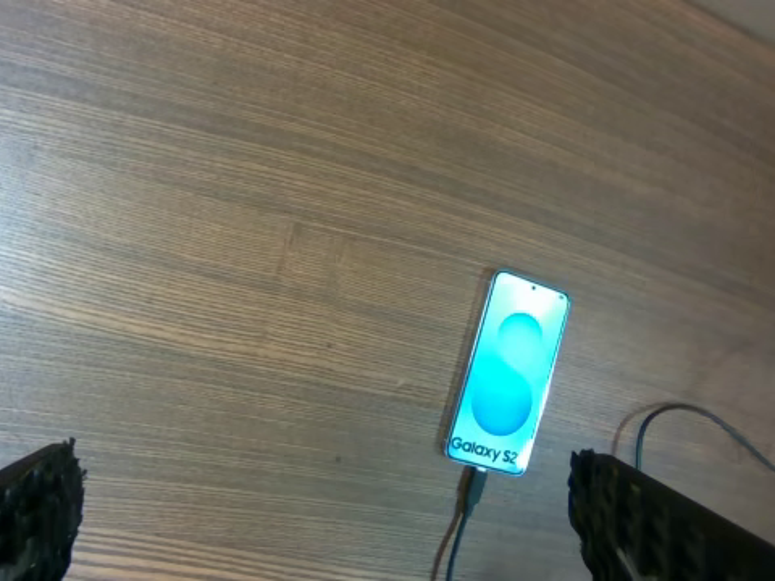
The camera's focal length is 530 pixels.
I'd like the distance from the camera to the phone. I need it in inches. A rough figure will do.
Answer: 16 inches
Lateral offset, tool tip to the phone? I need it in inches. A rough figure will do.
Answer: 5 inches right
